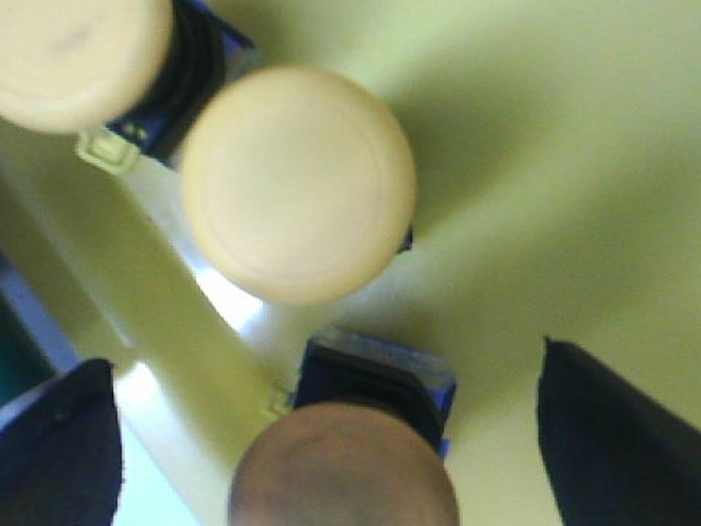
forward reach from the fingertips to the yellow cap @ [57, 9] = 24 mm.
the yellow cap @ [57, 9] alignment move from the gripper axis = Left: 47 mm and up: 60 mm.
